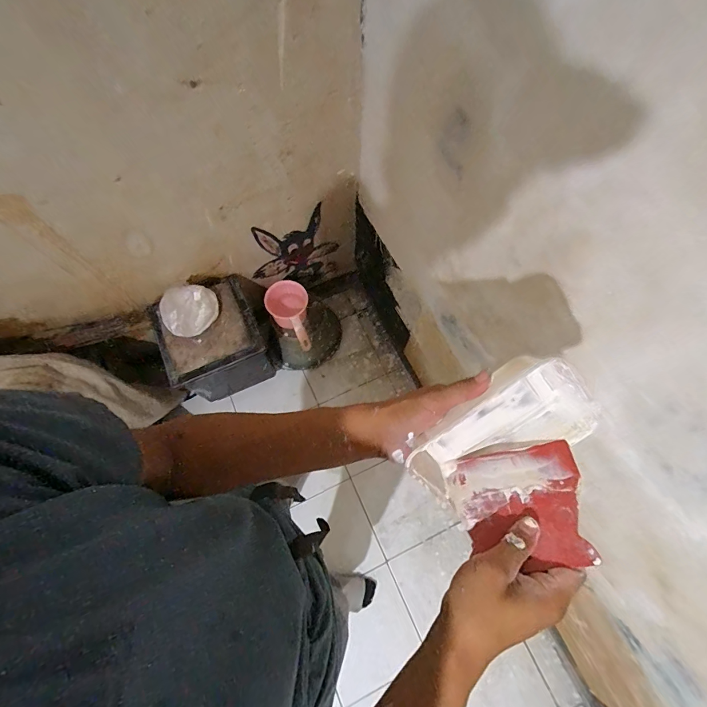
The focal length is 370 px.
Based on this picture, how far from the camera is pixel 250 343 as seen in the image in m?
1.087

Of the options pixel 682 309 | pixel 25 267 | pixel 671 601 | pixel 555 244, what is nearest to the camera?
pixel 682 309

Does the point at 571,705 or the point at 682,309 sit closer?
the point at 682,309

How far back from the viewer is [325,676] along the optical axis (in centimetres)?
44.3

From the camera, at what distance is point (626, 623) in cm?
72.7

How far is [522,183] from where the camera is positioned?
20.51 inches

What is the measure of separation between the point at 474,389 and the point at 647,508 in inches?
18.10

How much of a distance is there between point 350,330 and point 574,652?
1196 mm

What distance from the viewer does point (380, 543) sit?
1.248m

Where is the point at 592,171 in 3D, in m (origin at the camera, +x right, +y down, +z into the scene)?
(0.272, -0.207, 0.418)

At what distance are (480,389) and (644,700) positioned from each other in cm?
99.5

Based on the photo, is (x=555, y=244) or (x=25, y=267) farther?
(x=25, y=267)

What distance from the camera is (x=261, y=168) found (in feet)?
2.940

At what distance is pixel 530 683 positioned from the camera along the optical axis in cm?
110.7

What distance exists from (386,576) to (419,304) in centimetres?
89.7

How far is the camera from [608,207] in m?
0.422

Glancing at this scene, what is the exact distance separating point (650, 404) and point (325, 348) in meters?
0.986

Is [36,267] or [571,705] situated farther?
[571,705]

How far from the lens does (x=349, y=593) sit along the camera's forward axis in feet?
3.728

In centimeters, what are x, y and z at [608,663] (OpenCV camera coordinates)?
(60.0, 72.8, 86.6)

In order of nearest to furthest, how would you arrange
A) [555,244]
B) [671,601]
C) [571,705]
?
1. [555,244]
2. [671,601]
3. [571,705]

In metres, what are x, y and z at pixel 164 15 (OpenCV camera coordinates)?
(-0.279, -0.498, 0.543)

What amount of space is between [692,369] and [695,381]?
0.015 m
